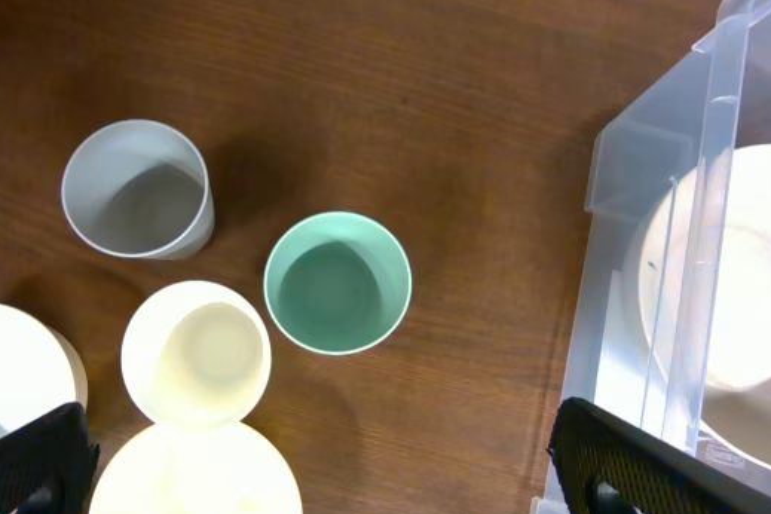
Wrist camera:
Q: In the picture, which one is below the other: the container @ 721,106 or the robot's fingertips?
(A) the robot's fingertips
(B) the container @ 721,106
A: (A) the robot's fingertips
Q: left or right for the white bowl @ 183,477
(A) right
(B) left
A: (B) left
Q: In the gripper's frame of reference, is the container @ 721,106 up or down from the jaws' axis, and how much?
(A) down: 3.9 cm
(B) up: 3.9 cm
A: (B) up: 3.9 cm
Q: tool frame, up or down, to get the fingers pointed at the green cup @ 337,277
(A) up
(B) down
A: (B) down
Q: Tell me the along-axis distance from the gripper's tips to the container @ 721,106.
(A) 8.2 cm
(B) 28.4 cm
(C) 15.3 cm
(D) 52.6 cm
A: (C) 15.3 cm
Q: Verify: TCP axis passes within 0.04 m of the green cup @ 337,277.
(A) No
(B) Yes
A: (A) No
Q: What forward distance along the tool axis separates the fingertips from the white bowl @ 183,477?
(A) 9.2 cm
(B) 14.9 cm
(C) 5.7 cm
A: (B) 14.9 cm
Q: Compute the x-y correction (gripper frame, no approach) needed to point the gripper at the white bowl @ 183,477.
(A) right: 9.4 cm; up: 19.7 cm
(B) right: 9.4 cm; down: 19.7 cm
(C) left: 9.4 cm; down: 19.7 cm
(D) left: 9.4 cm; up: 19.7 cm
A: (C) left: 9.4 cm; down: 19.7 cm
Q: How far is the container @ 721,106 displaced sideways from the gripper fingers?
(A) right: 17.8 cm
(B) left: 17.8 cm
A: (A) right: 17.8 cm
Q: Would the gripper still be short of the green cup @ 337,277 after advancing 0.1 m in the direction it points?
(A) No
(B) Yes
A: (B) Yes
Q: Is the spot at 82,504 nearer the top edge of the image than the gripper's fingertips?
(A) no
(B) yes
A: (A) no
